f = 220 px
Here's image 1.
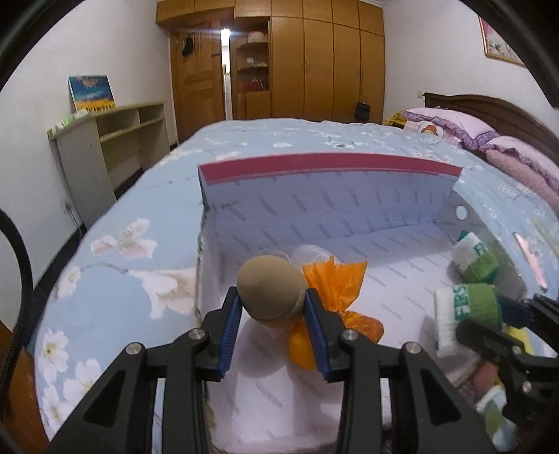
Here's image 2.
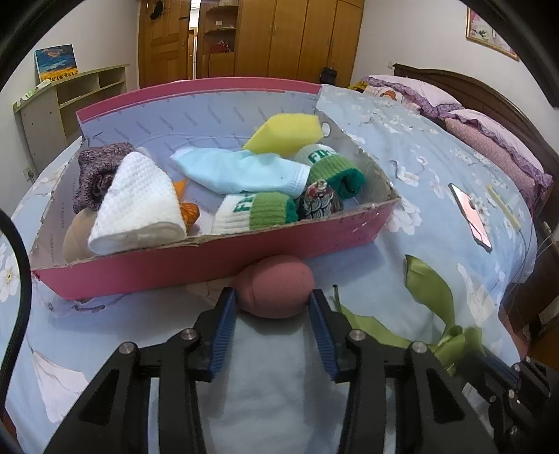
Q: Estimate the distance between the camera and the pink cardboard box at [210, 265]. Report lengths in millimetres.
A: 117 mm
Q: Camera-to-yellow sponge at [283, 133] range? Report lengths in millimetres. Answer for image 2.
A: 161 mm
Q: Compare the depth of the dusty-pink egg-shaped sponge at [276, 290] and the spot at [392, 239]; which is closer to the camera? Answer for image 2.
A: The dusty-pink egg-shaped sponge at [276, 290]
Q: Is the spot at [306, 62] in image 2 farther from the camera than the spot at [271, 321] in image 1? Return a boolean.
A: True
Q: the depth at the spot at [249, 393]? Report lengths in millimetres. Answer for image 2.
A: 95 mm
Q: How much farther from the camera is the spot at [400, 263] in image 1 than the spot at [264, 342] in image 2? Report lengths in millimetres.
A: 66 mm
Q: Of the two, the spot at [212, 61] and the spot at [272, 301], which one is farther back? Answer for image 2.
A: The spot at [212, 61]
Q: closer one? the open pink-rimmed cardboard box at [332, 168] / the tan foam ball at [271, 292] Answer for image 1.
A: The tan foam ball
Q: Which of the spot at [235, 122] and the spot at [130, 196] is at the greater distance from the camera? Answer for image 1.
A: The spot at [235, 122]
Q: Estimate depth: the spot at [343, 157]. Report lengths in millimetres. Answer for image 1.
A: 152 mm
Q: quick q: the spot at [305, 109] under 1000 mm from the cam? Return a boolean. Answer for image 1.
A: False
